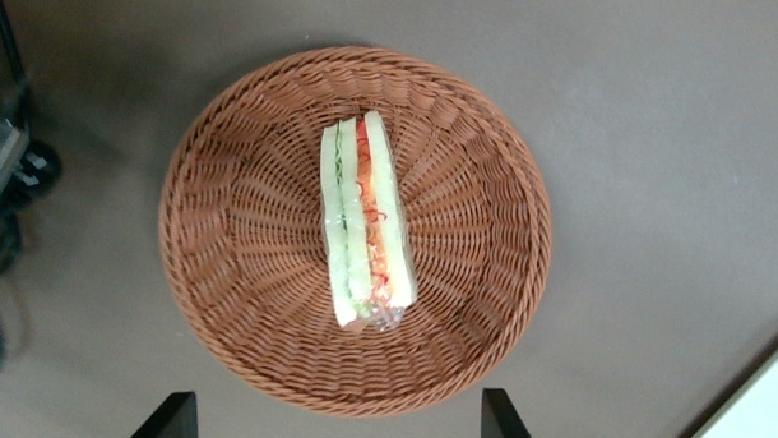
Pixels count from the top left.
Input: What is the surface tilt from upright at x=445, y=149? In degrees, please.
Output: About 74 degrees.
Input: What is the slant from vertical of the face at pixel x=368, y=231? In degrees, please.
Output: About 51 degrees.
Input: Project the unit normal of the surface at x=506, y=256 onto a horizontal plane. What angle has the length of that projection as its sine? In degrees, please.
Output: About 64 degrees.
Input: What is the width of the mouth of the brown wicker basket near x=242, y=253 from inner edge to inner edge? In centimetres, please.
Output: About 27.2 cm.
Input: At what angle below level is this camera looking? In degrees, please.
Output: About 73 degrees.
